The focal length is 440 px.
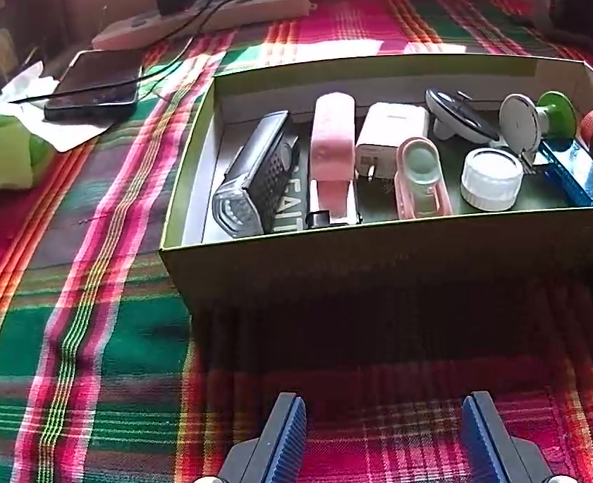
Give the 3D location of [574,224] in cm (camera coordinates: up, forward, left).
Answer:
(0.9, 13.7, -10.1)

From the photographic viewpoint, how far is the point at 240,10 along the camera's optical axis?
1.409ft

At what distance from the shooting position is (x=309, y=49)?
1.157 ft

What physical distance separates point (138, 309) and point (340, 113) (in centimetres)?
12.2

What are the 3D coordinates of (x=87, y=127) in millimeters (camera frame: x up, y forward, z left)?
(85, 286, 155)

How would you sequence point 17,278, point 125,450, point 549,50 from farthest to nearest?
point 549,50, point 17,278, point 125,450

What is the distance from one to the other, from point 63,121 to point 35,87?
0.217 ft

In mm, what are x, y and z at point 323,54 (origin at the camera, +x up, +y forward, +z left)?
(157, 341, -17)

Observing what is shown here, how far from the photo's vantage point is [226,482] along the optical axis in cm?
7.7

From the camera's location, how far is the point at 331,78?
0.248m

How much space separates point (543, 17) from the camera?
35.1 centimetres

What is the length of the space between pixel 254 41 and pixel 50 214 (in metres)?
0.251

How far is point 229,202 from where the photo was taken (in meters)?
0.176

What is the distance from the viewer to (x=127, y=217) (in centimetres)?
21.9

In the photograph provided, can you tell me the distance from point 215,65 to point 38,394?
29.5 centimetres

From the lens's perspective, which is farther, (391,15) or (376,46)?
(391,15)

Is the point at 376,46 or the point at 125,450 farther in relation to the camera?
the point at 376,46

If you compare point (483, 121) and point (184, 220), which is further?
point (483, 121)

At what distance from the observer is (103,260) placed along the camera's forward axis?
20.0 cm

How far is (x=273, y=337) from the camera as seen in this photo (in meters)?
0.155

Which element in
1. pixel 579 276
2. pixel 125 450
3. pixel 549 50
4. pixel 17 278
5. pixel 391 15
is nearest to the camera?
pixel 125 450

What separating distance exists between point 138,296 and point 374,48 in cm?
28.0

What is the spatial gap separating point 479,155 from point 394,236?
0.262ft
